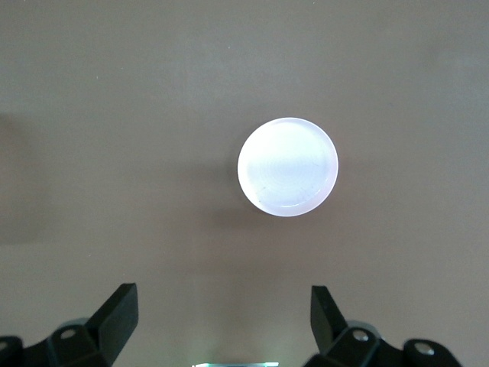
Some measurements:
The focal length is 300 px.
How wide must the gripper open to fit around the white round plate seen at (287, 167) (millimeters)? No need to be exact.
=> The white round plate seen at (287, 167): about 184 mm.
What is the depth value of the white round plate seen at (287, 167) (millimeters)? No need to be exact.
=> 557 mm.
